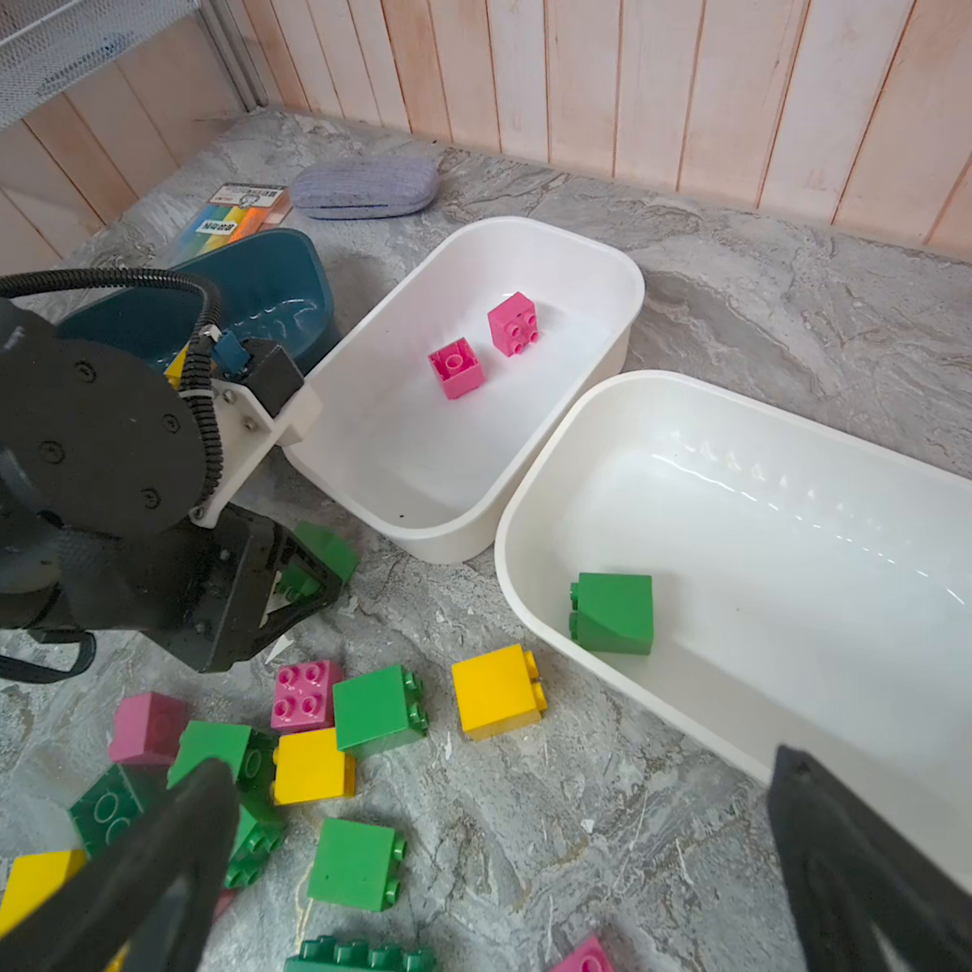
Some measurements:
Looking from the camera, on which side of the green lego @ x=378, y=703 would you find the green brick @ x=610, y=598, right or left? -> right
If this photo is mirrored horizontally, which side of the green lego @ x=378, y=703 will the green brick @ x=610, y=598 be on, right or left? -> left
